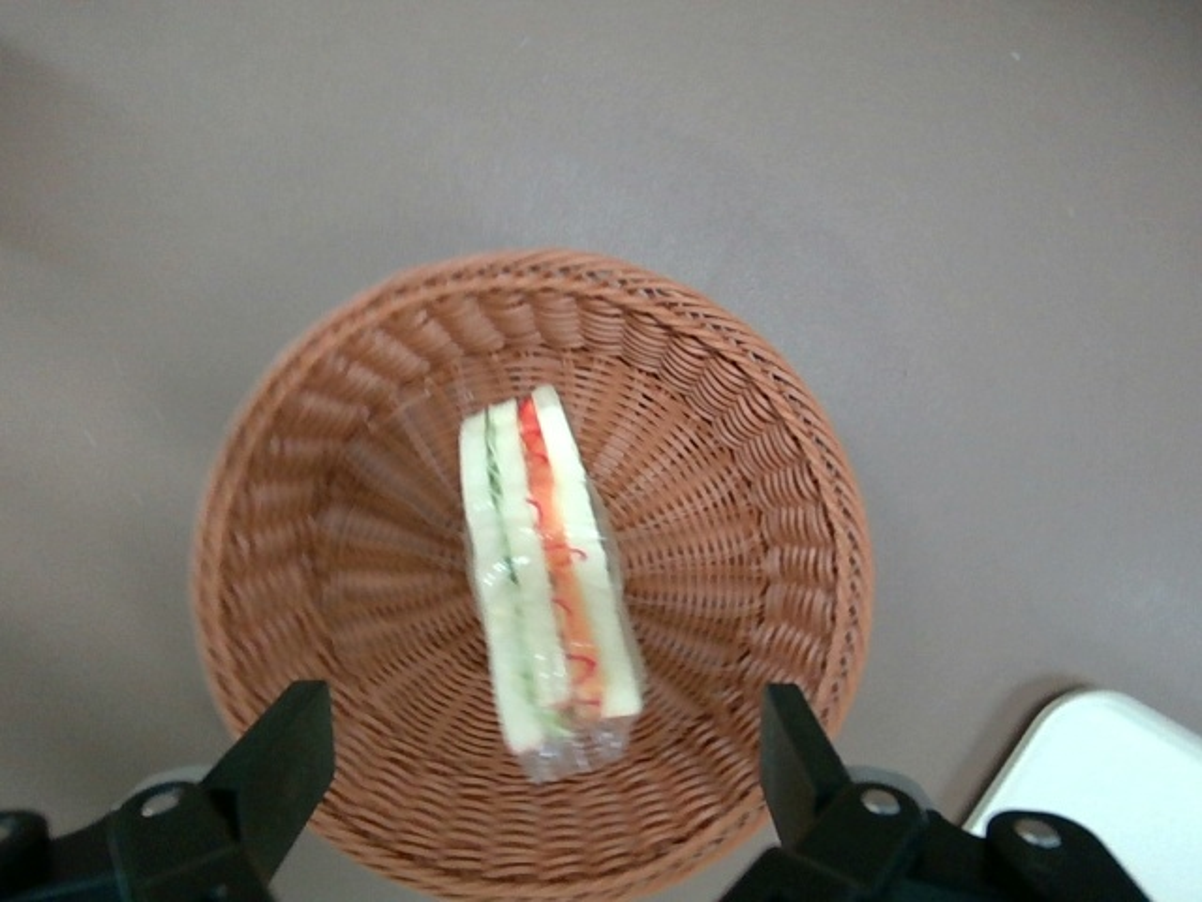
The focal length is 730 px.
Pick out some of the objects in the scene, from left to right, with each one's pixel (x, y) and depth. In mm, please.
brown wicker basket: [329, 540]; 351 mm
wrapped sandwich: [566, 666]; 248 mm
white plastic object: [1110, 763]; 382 mm

